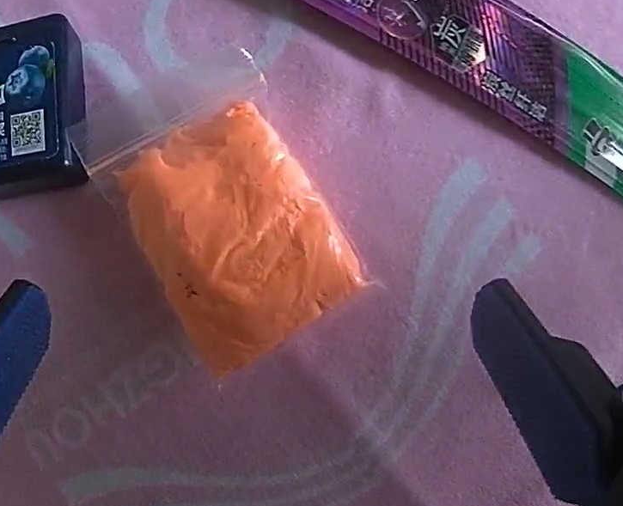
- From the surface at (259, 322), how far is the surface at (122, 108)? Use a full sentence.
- The real-world distance between the surface at (259, 322) and the surface at (122, 108) is approximately 3.1 inches.
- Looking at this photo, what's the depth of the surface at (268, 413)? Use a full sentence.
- In this image, the depth of the surface at (268, 413) is roughly 5.9 inches.
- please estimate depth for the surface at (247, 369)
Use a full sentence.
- Looking through the camera, the surface at (247, 369) is about 5.9 inches away.
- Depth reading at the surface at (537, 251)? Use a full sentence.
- The estimated depth of the surface at (537, 251) from the camera is 6.2 inches.
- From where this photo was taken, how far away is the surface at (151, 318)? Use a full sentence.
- The surface at (151, 318) is at a depth of 5.8 inches.
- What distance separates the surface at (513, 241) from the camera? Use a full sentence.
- The range from the camera to the surface at (513, 241) is 6.2 inches.
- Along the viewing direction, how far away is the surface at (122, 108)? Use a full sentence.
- From the viewpoint of this photo, the surface at (122, 108) is 5.9 inches away.
